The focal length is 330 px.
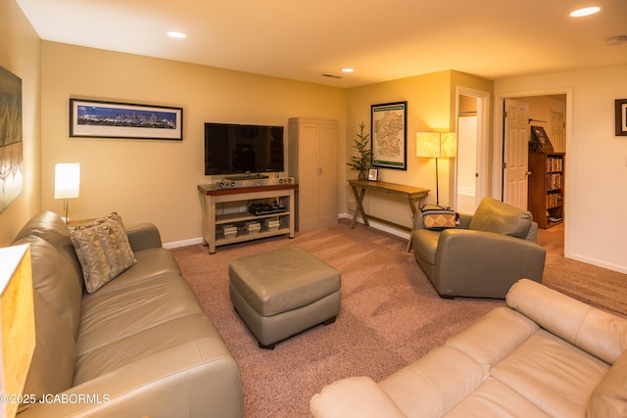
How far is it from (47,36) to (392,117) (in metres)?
4.23

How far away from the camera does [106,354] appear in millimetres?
1481

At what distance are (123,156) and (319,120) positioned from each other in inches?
111

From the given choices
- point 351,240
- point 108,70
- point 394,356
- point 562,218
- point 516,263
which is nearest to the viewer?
point 394,356

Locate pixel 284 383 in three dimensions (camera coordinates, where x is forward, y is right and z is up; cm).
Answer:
(194, -17, -102)

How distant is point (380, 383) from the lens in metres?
1.30

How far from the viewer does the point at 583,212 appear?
4027mm

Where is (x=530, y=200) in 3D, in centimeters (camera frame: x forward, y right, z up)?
(565, 371, 15)

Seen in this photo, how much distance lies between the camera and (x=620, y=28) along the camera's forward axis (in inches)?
106

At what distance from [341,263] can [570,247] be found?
290 centimetres

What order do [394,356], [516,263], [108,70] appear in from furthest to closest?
[108,70] → [516,263] → [394,356]

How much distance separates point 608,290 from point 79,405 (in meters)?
4.19

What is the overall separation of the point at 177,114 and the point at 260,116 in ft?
3.89

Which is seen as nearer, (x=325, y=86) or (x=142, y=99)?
(x=142, y=99)

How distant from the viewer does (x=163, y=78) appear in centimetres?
404

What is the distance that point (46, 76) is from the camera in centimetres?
340

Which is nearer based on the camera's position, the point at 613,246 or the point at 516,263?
the point at 516,263

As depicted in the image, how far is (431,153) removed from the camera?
4223 mm

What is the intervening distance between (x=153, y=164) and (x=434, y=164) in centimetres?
369

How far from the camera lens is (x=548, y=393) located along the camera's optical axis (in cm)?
124

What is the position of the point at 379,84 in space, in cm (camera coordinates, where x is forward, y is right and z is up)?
(524, 105, 197)

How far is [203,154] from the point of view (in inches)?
175

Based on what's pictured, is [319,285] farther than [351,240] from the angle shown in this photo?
No
